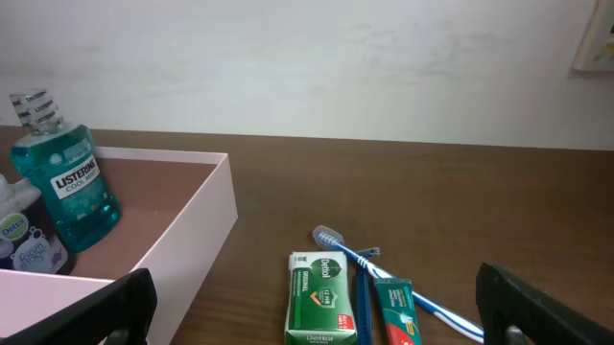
(1) On a centred gripper, which side is a bumper pad against the mouthwash least needed, right or left?
Solution: Right
(2) I want a half-size crop that excludes the mouthwash. Which half do I discard, left or right?
Solution: Left
(3) If detections are sorted by top-left-origin y in descending order, which comes first, the tube or the mouthwash?
Solution: The tube
(4) Scanning the camera image from right to left, does the tube show up later than the gripper?
Solution: No
